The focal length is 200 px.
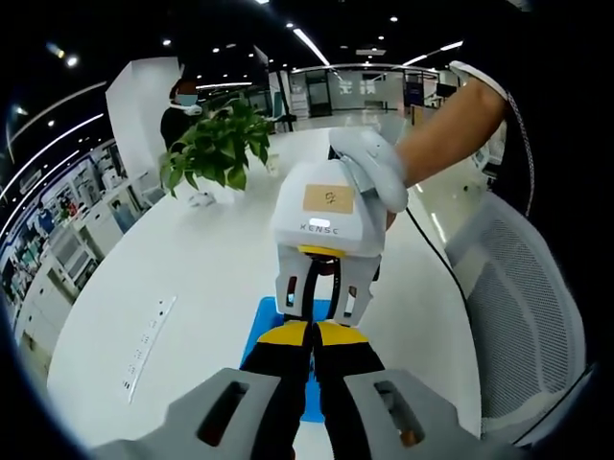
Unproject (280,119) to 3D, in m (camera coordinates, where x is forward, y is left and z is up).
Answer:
(1.589, 0.261, 0.984)

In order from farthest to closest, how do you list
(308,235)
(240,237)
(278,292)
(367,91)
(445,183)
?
(367,91)
(445,183)
(240,237)
(278,292)
(308,235)

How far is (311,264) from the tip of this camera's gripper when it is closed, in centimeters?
5.7

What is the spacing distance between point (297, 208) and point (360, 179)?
3.6 cm

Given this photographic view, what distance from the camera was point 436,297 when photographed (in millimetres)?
285

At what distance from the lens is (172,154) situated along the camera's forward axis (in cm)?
51.9

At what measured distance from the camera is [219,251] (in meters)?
0.465

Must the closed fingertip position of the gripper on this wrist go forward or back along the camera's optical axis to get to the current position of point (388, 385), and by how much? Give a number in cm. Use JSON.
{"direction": "back", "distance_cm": 6.9}

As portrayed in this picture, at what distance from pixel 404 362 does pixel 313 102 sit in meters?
6.839

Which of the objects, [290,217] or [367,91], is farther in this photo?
[367,91]

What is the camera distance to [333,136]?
0.108 m

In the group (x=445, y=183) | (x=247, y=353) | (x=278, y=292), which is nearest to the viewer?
(x=278, y=292)

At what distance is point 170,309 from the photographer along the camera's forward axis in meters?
0.332

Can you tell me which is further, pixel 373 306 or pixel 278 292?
pixel 373 306

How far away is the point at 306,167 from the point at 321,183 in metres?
0.015

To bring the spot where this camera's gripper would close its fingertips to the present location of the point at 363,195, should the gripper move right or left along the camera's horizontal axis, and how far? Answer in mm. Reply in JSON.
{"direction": "right", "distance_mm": 24}

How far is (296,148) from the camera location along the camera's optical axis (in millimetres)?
1120

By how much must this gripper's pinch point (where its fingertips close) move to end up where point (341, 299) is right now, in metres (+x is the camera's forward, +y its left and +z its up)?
(0.042, -0.022, 0.002)

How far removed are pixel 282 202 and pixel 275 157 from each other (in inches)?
27.67

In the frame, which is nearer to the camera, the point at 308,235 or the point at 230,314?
the point at 308,235

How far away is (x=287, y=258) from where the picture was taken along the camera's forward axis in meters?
0.167

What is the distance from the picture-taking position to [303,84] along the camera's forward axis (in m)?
5.227

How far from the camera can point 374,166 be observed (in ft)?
0.311

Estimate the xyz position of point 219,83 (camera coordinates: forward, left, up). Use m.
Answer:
(4.224, 2.596, 4.189)

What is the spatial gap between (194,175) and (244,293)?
1.395 feet

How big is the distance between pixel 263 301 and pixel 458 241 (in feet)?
1.275

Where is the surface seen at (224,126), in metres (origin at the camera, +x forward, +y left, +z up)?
(0.509, 0.253, 0.308)
